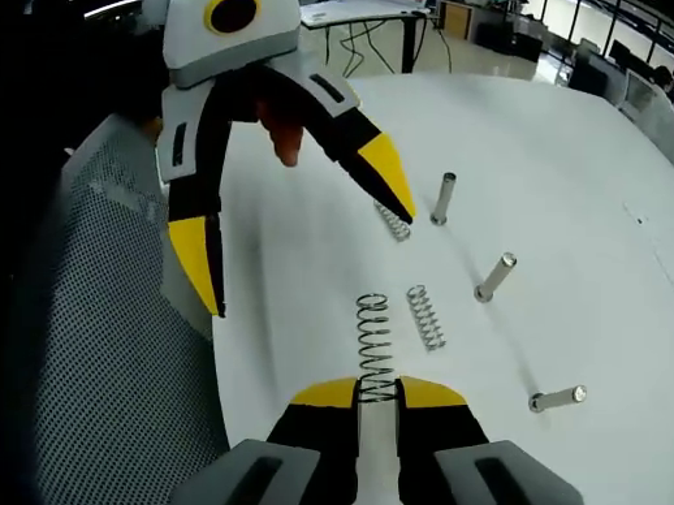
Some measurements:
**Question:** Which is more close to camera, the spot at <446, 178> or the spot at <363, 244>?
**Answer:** spot at <446, 178>

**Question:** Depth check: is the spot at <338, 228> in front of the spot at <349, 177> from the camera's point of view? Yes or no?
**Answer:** Yes

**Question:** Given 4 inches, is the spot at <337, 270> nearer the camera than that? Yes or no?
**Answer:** No

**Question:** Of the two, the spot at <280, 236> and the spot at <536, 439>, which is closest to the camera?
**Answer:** spot at <536, 439>

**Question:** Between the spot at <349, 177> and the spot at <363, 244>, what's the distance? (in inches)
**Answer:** 3.7

